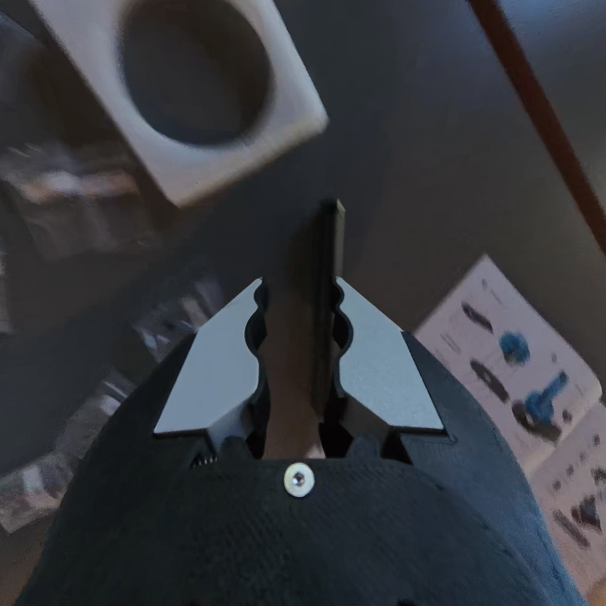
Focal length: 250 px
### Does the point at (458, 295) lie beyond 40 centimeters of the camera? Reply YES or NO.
NO

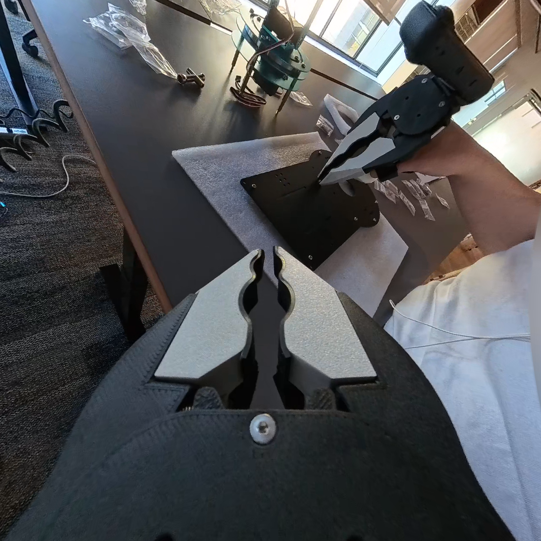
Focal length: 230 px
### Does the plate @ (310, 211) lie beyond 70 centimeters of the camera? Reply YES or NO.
NO

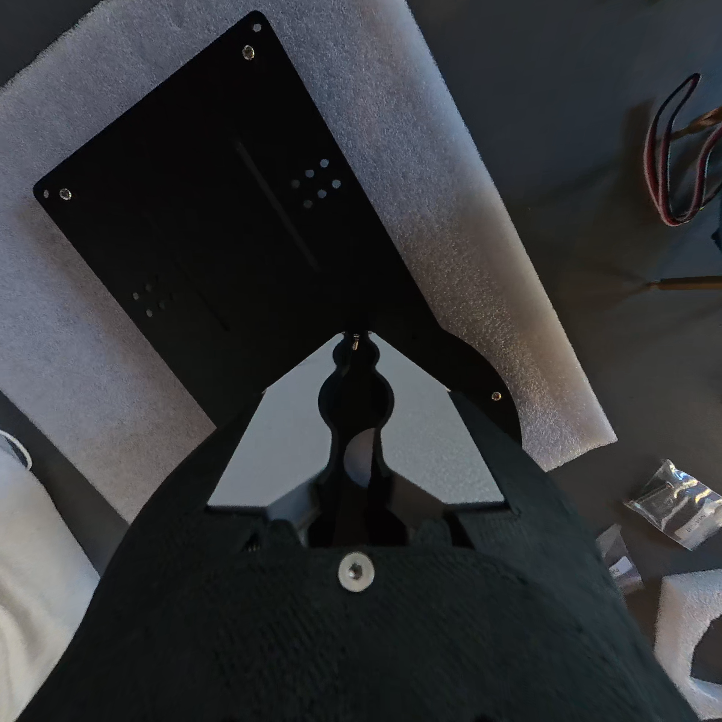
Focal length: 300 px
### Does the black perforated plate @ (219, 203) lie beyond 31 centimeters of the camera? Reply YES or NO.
NO

